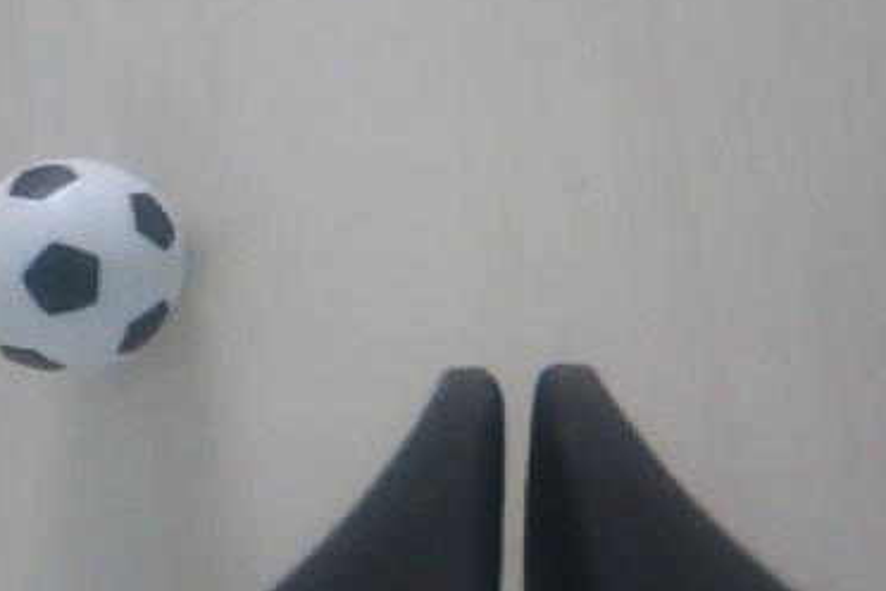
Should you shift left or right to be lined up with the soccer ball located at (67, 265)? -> left
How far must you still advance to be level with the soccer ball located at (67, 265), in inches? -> 2.5
